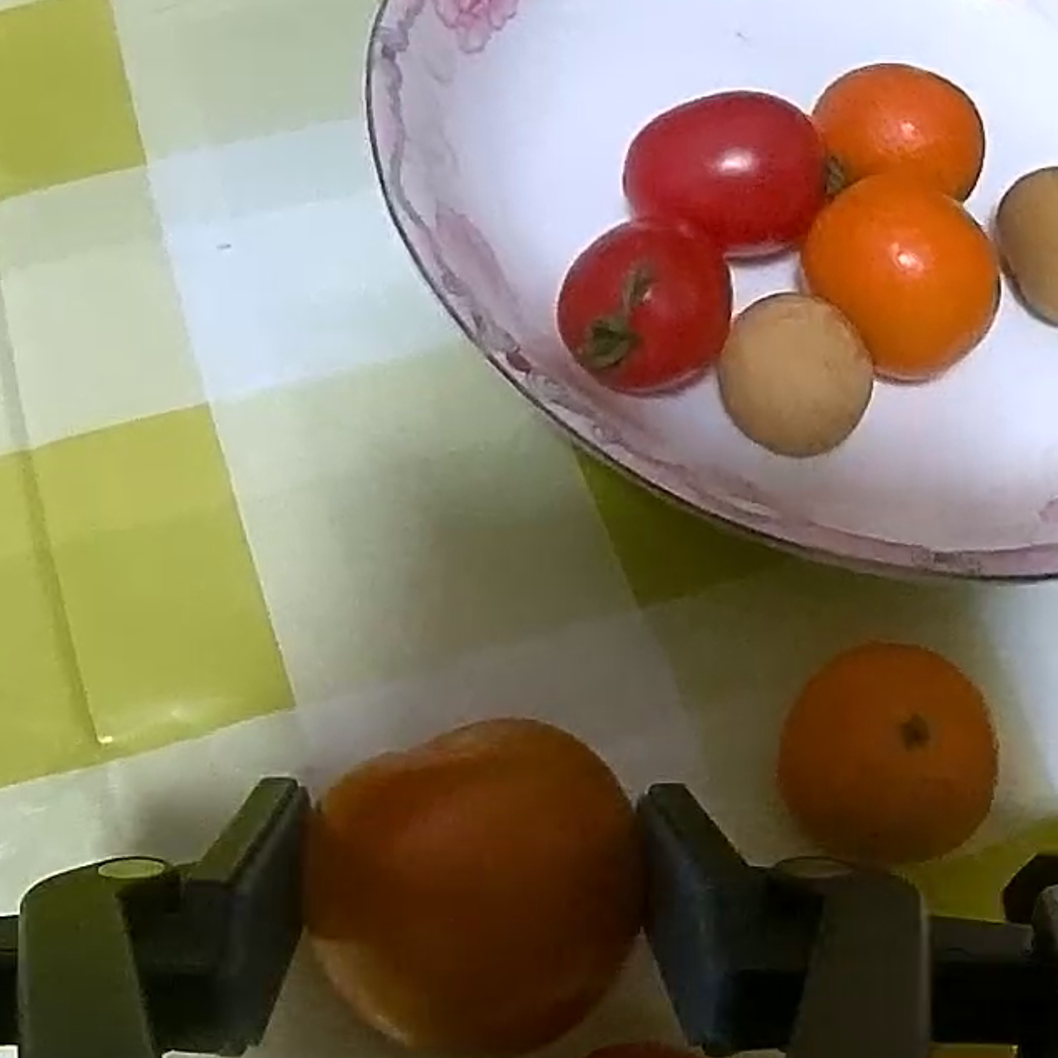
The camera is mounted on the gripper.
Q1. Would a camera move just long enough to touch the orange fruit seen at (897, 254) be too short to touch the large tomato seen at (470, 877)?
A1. No

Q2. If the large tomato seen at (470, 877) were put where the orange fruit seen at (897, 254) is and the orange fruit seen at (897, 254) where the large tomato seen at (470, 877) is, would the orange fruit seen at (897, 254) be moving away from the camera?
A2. No

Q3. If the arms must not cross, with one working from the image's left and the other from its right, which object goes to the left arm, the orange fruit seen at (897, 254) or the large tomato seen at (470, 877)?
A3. The large tomato

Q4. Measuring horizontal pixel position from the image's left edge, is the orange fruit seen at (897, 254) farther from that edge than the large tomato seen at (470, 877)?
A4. Yes

